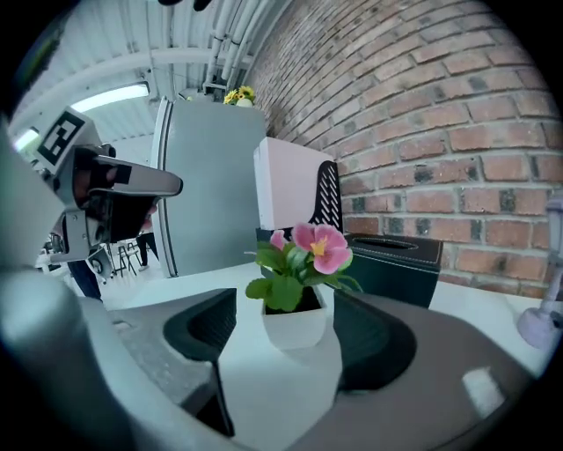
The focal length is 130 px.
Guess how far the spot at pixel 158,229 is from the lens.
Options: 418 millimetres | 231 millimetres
418 millimetres
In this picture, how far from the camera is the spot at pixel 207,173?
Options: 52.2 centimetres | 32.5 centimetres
52.2 centimetres
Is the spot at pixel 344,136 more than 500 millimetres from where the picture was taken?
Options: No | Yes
No
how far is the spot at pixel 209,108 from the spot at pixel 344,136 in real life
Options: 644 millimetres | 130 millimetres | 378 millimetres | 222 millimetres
644 millimetres
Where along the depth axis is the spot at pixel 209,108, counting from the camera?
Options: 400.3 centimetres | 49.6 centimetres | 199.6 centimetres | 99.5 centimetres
49.6 centimetres
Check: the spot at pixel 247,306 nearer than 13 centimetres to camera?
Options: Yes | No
No
